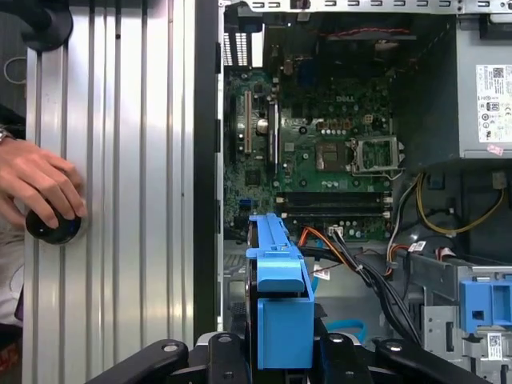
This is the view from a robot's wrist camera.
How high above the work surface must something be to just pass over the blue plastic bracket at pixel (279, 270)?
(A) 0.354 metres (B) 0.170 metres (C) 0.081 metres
(A) 0.354 metres
